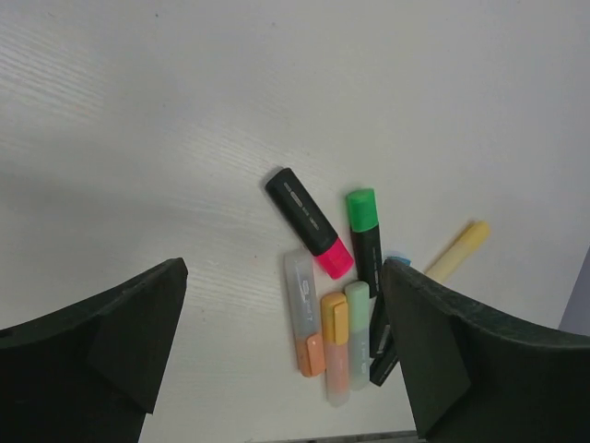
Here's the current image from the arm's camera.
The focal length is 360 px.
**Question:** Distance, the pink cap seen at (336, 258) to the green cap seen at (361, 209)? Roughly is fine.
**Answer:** 47 millimetres.

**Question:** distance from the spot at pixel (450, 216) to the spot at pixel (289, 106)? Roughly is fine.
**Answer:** 233 millimetres.

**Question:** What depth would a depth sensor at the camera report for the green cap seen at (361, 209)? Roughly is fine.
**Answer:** 304 millimetres.

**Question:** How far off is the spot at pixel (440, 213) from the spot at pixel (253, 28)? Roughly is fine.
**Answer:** 263 millimetres.

